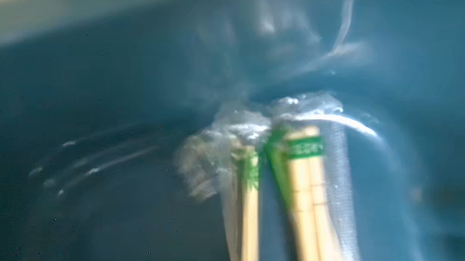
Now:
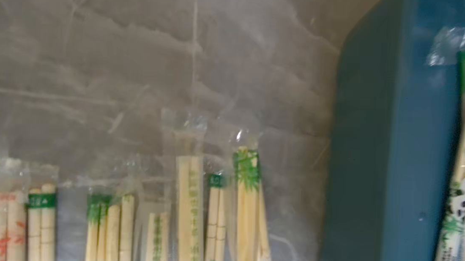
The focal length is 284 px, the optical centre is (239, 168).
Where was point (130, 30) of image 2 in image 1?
out of view
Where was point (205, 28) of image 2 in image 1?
out of view
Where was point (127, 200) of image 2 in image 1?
out of view
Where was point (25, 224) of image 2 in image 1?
out of view
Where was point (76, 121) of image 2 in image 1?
out of view
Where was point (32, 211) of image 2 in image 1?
out of view
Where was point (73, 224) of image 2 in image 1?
out of view
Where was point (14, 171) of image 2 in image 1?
out of view
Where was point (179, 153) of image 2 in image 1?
out of view
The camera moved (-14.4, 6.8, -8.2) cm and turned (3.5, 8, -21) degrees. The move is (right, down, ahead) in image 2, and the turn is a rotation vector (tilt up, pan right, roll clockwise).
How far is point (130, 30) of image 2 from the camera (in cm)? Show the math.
In image 1: out of view, so can't triangulate
Estimated depth: about 13.8 cm
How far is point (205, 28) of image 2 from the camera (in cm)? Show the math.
In image 1: out of view, so can't triangulate
Estimated depth: about 14.7 cm
